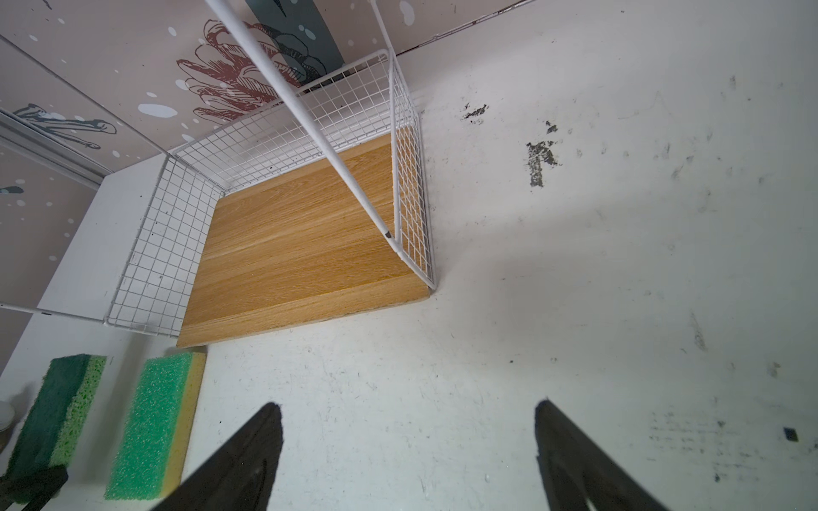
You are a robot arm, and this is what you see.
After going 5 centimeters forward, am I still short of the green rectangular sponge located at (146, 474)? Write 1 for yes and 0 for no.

1

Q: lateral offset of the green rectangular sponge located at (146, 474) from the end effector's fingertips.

23.5 centimeters to the left.

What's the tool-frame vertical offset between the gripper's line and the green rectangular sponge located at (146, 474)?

19.8 centimeters down.

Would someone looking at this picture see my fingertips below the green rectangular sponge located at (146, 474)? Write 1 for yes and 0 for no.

0.

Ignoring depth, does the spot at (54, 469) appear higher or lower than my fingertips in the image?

Lower.

